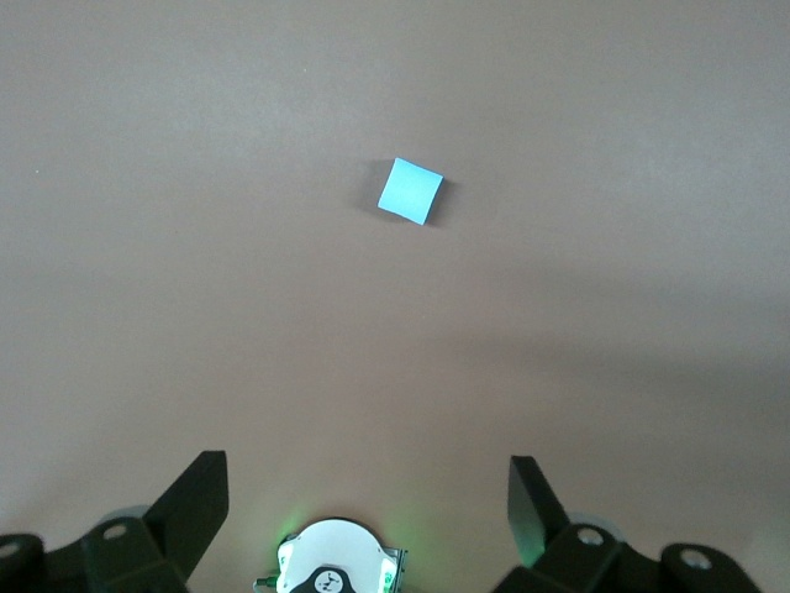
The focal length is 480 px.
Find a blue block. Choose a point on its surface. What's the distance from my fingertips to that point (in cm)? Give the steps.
Where the fingertips would meet: pixel (368, 482), depth ≈ 16.4 cm
Blue block: pixel (410, 190), depth ≈ 56.2 cm
Ahead = object depth - fingertip depth = 56.2 - 16.4 = 39.8 cm
Right of the fingertips ≈ 2.4 cm
Down from the fingertips ≈ -19.2 cm
Total distance = √(ahead² + right² + down²) = √(39.8² + 2.4² + (-19.2)²) = 44.3 cm
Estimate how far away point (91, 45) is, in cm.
60.2
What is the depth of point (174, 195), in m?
0.640
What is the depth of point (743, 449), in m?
0.680
